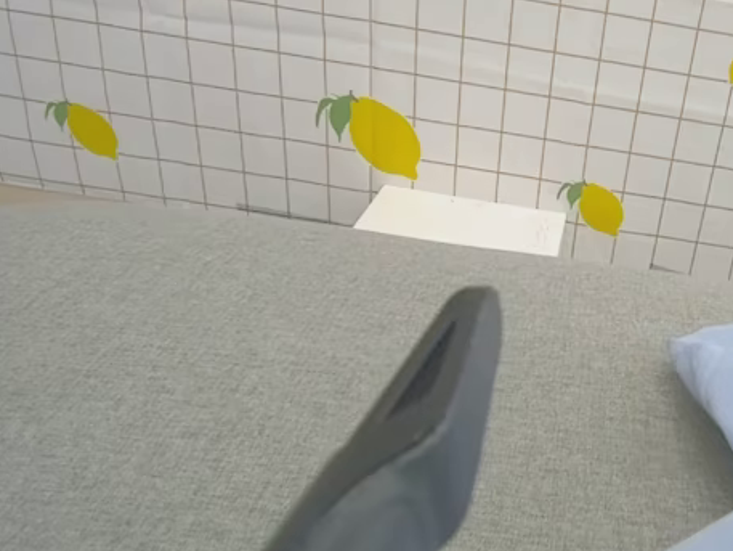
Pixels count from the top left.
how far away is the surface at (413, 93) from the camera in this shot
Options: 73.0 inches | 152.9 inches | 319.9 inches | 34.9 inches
34.9 inches
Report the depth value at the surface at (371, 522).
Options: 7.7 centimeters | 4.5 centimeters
7.7 centimeters
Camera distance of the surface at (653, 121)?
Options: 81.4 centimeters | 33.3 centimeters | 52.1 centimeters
81.4 centimeters
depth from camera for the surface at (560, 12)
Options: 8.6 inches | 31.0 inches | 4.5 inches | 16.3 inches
31.0 inches
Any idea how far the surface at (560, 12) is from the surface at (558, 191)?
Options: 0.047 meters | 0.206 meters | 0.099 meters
0.206 meters
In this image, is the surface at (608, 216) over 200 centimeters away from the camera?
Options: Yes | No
No
